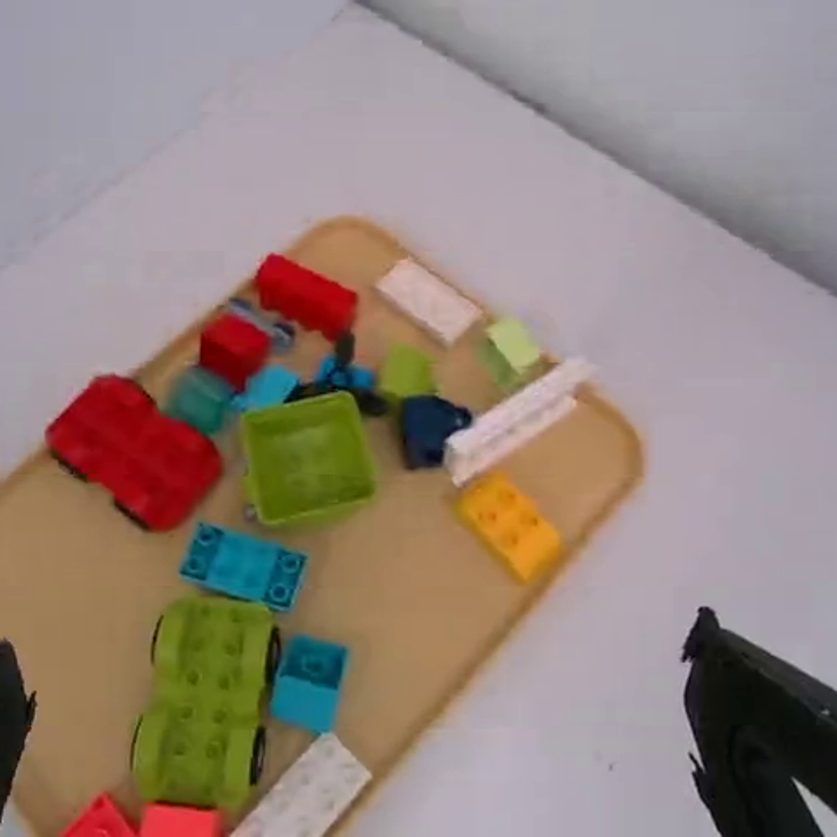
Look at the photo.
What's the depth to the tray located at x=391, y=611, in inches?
It's roughly 14.7 inches from the lens.

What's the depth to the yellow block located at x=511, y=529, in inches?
It's roughly 14.7 inches from the lens.

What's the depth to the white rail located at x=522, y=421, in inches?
It's roughly 14.9 inches from the lens.

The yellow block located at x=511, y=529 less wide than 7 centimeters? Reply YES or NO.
YES

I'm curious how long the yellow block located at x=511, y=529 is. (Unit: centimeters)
About 6.0 centimeters.

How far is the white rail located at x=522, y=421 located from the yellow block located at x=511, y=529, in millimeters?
approx 60 millimeters

